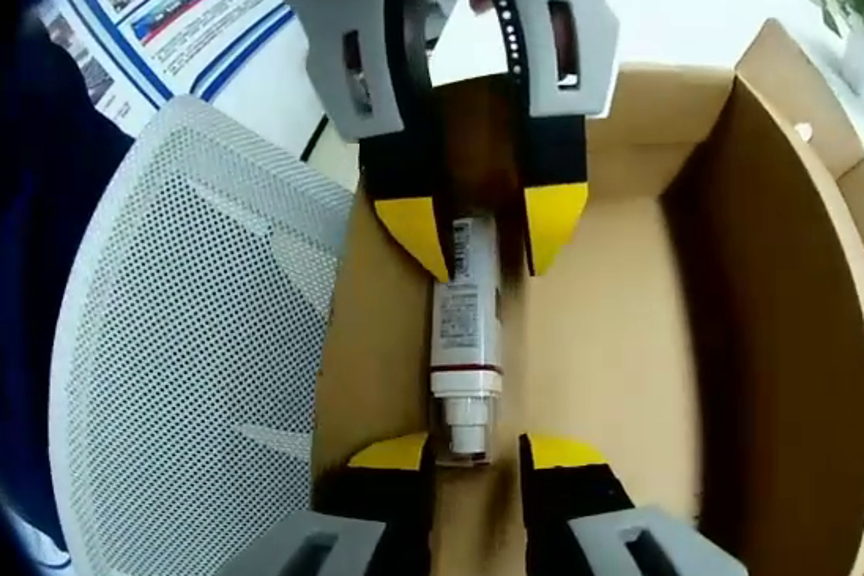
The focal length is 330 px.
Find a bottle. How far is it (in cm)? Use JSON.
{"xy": [467, 302], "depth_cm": 13.6}
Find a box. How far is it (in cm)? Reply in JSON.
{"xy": [702, 338], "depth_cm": 13.2}
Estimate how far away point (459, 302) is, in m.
0.137
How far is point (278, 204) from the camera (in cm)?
18.2
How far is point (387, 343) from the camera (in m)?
0.112
